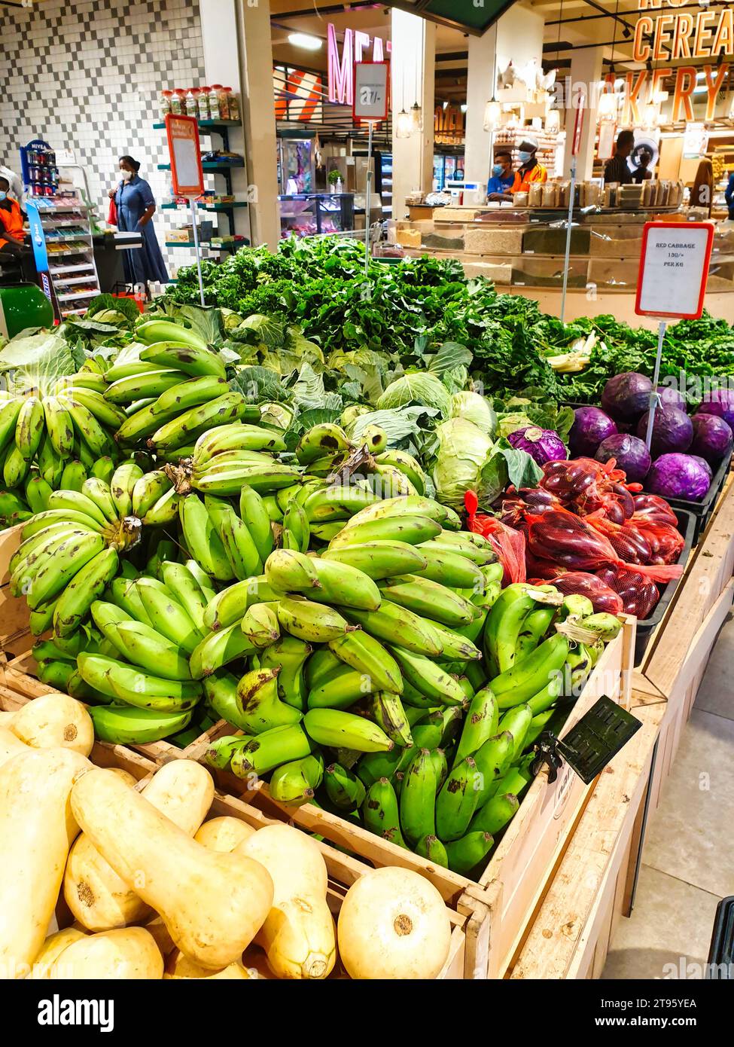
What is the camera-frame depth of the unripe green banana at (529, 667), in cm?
139.6
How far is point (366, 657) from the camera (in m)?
1.164
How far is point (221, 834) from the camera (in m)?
1.137
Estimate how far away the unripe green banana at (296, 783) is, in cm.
118.6
